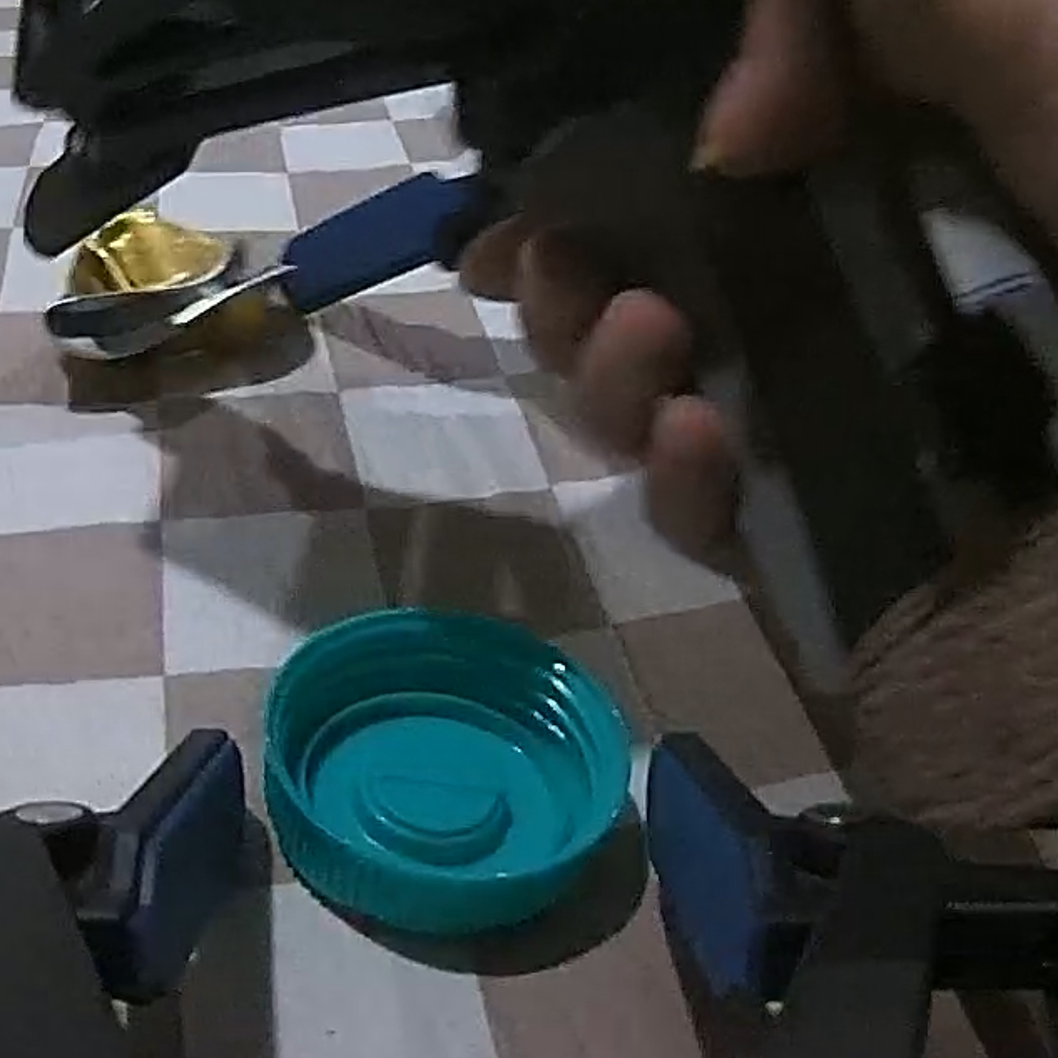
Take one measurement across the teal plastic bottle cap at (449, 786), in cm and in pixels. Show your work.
Actual size: about 4.5 cm
Endpoints: (449, 612), (449, 941)
Apparent size = 941 - 612 = 329 px
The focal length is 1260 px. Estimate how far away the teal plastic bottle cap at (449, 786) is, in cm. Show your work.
Depth = focal length * actual size / apparent size = 1260 * 4.5 / 329 = 17.2 cm
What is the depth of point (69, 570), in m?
0.207
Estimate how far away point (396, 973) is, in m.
0.152
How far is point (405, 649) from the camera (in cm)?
17.2
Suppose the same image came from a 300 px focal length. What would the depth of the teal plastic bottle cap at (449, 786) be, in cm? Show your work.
Depth = focal length * actual size / apparent size = 300 * 4.5 / 329 = 4.1 cm
